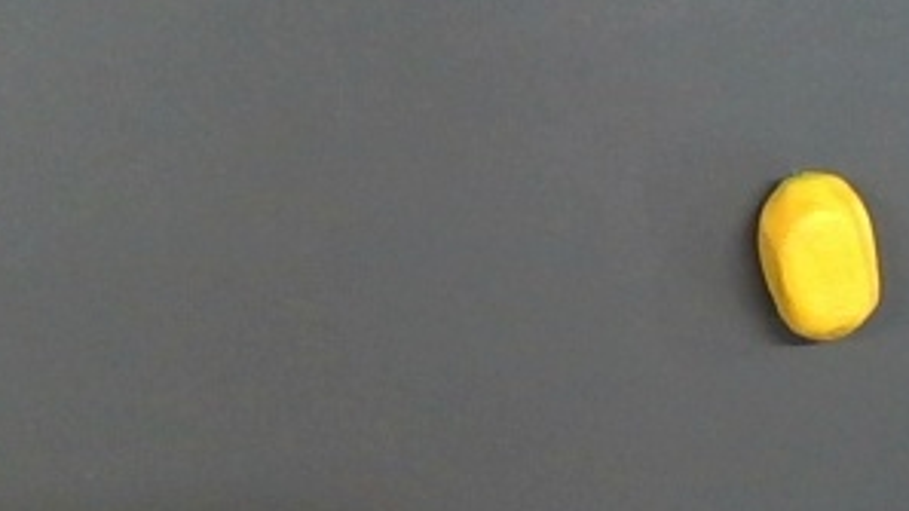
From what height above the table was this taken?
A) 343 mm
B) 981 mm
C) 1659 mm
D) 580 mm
D
